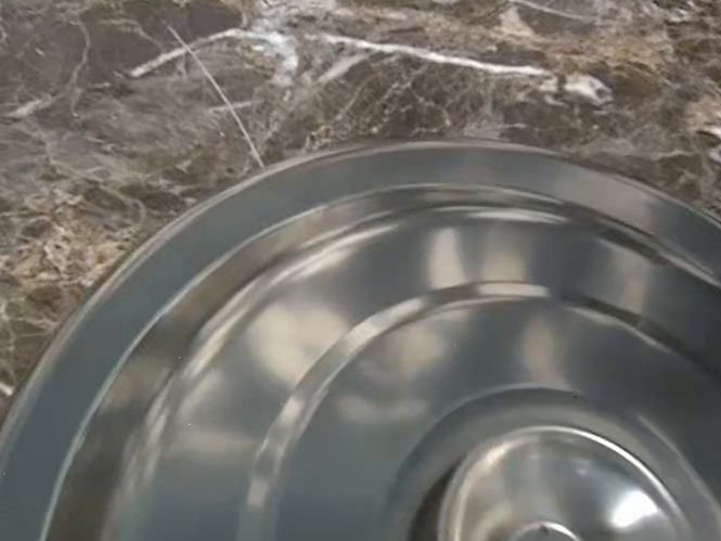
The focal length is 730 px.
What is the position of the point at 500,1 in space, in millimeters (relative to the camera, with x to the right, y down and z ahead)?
(54, -97, 291)

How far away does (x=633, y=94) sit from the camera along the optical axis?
27.5cm

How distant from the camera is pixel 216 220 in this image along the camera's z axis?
210 mm

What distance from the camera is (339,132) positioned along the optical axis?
241 millimetres

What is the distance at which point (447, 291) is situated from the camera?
20.4 cm

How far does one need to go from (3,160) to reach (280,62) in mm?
95

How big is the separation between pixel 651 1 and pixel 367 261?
18.2 cm

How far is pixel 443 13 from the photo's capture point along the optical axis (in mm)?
281

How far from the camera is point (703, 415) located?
7.53 inches

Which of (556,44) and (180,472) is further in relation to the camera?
(556,44)

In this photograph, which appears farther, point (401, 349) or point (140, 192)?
point (140, 192)

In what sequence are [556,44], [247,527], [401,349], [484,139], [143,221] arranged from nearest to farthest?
[247,527] < [401,349] < [143,221] < [484,139] < [556,44]

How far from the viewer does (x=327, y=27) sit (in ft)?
0.875

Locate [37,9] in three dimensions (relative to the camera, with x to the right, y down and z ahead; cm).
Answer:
(-11.2, -8.3, 24.7)

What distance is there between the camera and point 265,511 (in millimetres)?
163

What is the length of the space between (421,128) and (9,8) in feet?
0.478

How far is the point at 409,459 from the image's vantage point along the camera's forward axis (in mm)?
172

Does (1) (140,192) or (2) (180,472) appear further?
(1) (140,192)

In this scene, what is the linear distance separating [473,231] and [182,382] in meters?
0.094

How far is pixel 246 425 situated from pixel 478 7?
0.610 feet

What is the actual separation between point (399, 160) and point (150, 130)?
3.13 inches

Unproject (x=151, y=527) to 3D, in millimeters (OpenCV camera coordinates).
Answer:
(-47, 54, 160)

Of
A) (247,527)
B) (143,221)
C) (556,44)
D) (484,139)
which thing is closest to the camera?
(247,527)
